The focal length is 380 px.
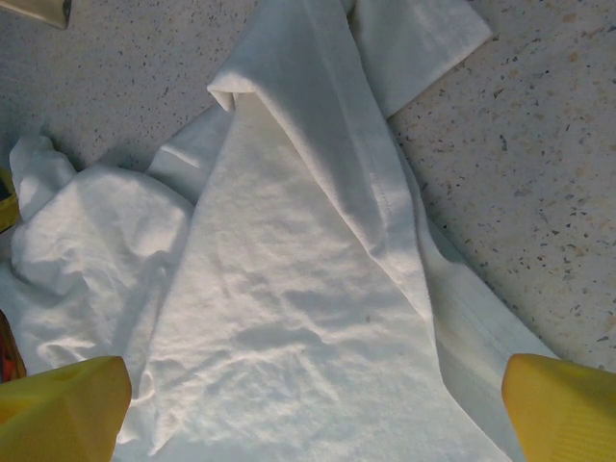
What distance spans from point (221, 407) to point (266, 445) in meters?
0.047

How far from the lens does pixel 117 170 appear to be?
0.316m

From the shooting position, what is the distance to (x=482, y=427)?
0.193m

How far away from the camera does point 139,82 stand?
32.2 centimetres

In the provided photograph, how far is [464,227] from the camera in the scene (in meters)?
0.191

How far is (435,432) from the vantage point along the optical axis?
8.14 inches

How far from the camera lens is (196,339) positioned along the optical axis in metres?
0.305

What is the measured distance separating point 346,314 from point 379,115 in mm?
117

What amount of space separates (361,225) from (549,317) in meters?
0.102

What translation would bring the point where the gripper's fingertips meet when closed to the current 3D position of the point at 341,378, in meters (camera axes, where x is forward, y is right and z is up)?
(0.143, 0.019, -0.056)

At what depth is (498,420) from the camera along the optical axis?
0.189 metres

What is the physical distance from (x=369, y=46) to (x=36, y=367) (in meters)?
0.530

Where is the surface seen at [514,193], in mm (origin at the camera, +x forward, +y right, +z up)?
(178, 98, 20)

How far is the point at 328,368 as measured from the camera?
0.241 metres

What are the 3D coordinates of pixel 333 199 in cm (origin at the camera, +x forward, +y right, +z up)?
(21.3, 1.4, 2.0)

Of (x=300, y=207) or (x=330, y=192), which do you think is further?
(x=300, y=207)

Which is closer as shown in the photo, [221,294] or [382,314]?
[382,314]

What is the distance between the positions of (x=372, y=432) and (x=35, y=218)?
371 millimetres

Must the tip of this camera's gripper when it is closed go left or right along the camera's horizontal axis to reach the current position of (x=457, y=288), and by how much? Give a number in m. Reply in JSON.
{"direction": "right", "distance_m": 0.075}

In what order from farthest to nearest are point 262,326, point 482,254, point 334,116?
1. point 262,326
2. point 334,116
3. point 482,254

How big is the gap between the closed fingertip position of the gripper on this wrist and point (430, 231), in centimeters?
13.0

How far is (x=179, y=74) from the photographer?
29.5 centimetres

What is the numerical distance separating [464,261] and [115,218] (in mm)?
301

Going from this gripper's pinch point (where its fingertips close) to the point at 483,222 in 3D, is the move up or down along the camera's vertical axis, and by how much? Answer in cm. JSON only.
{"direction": "up", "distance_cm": 4.1}

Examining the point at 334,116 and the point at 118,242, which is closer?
the point at 334,116

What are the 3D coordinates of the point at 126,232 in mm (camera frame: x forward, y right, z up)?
(345, -168, 2)

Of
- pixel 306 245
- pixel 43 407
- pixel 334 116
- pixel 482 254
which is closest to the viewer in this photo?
pixel 43 407
